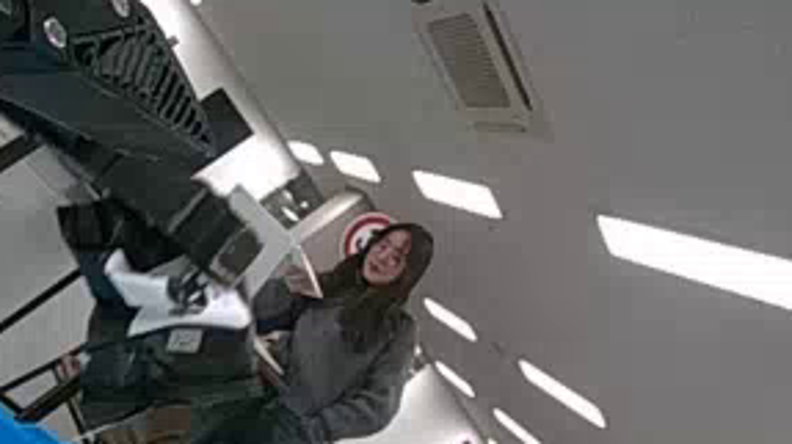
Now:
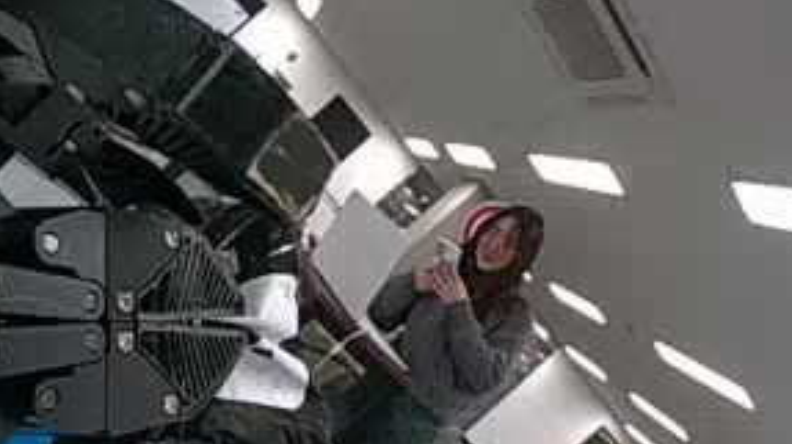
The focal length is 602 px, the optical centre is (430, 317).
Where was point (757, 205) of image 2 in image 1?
[618, 239]
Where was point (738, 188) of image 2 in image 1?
[602, 222]
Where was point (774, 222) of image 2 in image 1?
[631, 256]
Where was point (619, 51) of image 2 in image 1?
[506, 82]
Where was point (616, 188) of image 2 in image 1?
[495, 212]
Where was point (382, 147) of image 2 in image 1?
[264, 147]
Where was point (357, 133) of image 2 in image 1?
[238, 130]
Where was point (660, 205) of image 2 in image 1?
[533, 231]
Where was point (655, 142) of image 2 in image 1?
[532, 171]
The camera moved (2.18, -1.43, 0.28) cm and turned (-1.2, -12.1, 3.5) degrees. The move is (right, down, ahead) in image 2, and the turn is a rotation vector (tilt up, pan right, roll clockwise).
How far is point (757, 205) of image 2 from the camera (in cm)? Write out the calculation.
Match in image 1: (618, 239)
Lens distortion: small
Corrected for the turn = (618, 239) rotated by (1.2, 12.1, -3.5) degrees = (764, 201)
Parallax in x = 764 - 757 = 7 px, too small to triangulate
Depth by eye: about 287.1 cm
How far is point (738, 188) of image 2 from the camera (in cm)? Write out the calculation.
Match in image 1: (602, 222)
Lens distortion: small
Corrected for the turn = (602, 222) rotated by (1.2, 12.1, -3.5) degrees = (744, 185)
Parallax in x = 744 - 738 = 6 px, too small to triangulate
Depth by eye: about 292.4 cm
